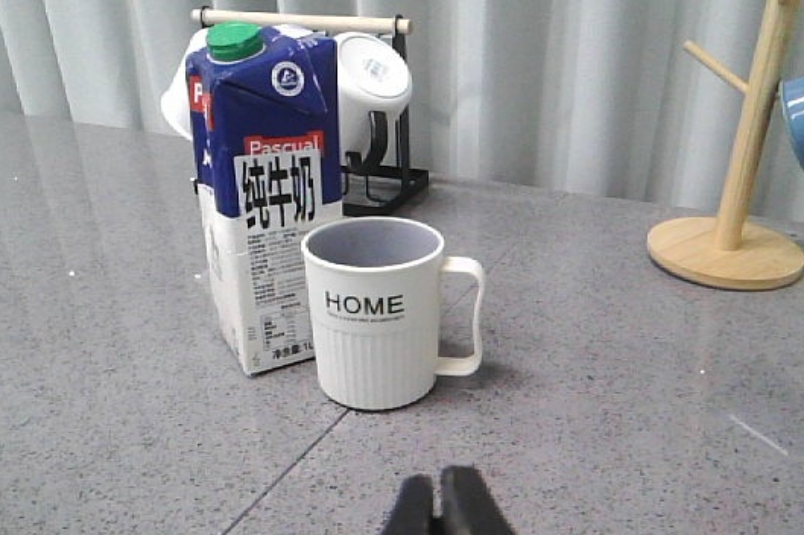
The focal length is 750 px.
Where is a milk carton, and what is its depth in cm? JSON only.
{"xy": [259, 82], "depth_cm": 40.3}
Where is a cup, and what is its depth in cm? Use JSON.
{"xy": [353, 275], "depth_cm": 40.2}
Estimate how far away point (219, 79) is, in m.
0.392
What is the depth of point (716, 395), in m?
0.470
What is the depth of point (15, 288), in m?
0.604
